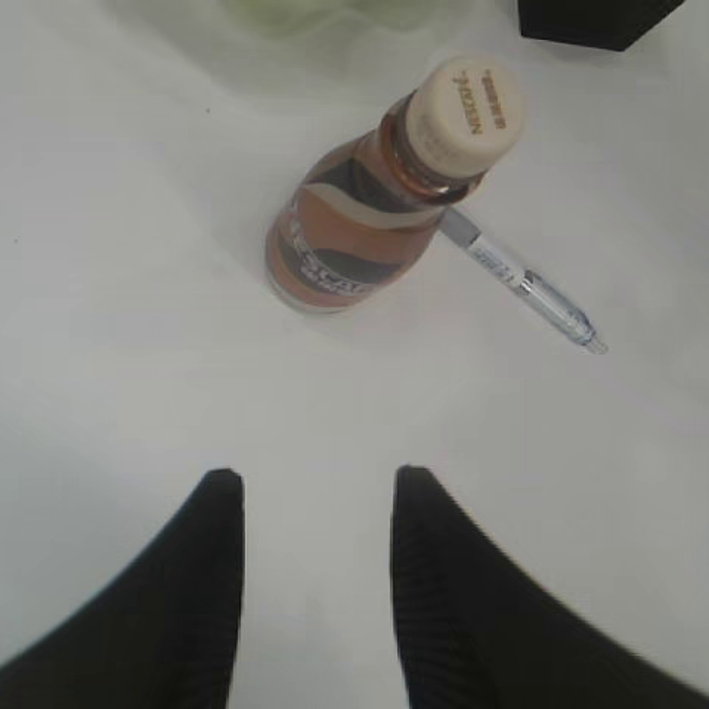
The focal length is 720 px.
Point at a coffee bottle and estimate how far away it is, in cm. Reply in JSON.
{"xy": [367, 210], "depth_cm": 25.5}
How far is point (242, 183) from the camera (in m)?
0.36
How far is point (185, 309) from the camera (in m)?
0.34
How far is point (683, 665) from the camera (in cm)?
38.0
